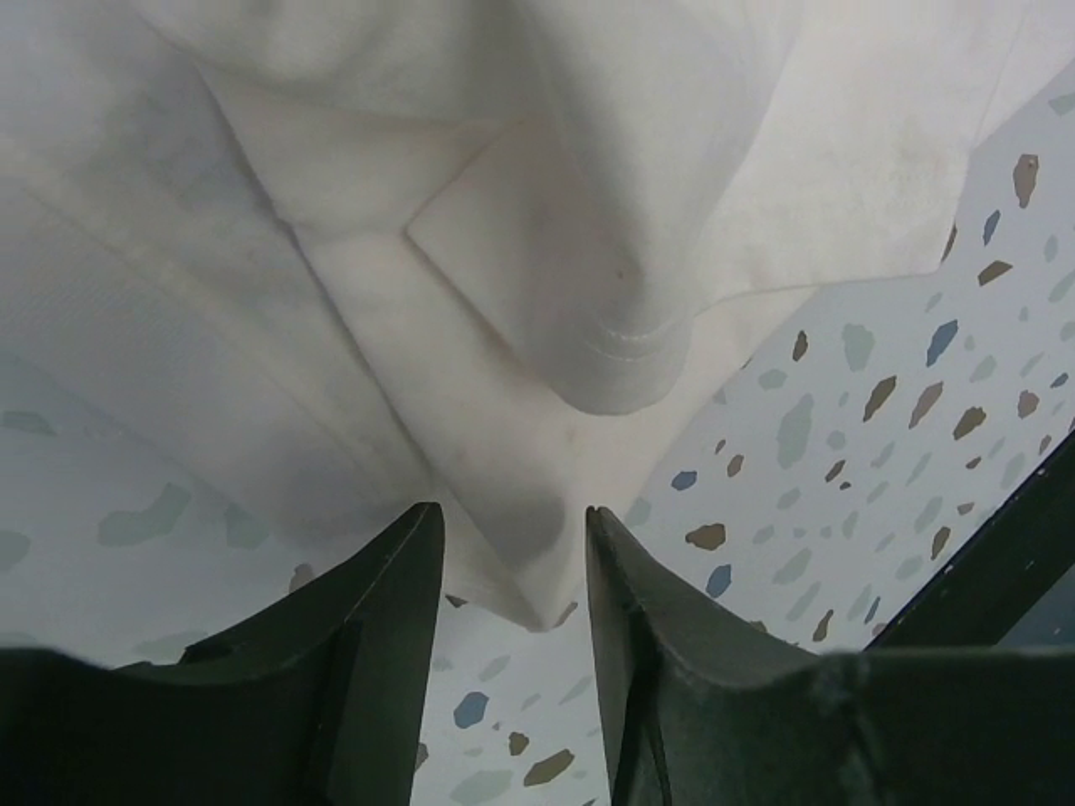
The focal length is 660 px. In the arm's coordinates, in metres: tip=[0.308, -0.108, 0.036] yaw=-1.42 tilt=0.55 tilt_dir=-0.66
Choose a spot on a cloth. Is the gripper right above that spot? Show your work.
Cloth: pixel (521, 353)
Spot straight below the gripper: (489, 483)
Offset right in the picture ~ 0.007 m
Offset up in the picture ~ 0.034 m
Picture right, in the arm's axes = (cos(yaw), sin(yaw)) = (cos(-1.42), sin(-1.42)) = (0.150, -0.989)
Picture up, in the arm's axes = (-sin(yaw), cos(yaw)) = (0.989, 0.150)
Move = offset right * picture right + offset up * picture up = 0.007 * (0.150, -0.989) + 0.034 * (0.989, 0.150) = (0.035, -0.002) m
Target = tip + move = (0.308, -0.108) + (0.035, -0.002) = (0.343, -0.110) m
Distance to move = sqrt(0.035**2 + (-0.002)**2) = 0.035 m
Lined up (within 0.02 m)? 0.035 >= 0.02, so no
